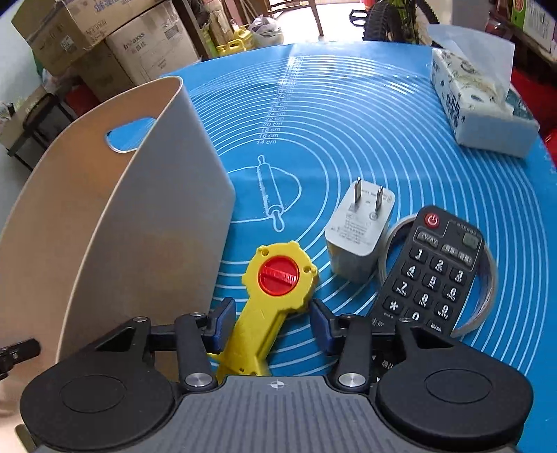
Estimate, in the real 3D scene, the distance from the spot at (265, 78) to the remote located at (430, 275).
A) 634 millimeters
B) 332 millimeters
B) 332 millimeters
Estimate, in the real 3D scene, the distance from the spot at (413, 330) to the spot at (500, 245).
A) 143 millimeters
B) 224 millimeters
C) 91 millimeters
A) 143 millimeters
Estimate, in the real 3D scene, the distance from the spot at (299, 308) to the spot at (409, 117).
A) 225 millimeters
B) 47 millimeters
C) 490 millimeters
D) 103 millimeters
A) 225 millimeters
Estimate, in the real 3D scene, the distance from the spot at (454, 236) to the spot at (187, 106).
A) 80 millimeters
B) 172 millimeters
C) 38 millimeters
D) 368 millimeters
B) 172 millimeters
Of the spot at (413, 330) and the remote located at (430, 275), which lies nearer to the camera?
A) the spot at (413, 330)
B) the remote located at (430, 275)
A) the spot at (413, 330)
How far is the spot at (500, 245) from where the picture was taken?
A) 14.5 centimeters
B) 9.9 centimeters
A) 14.5 centimeters
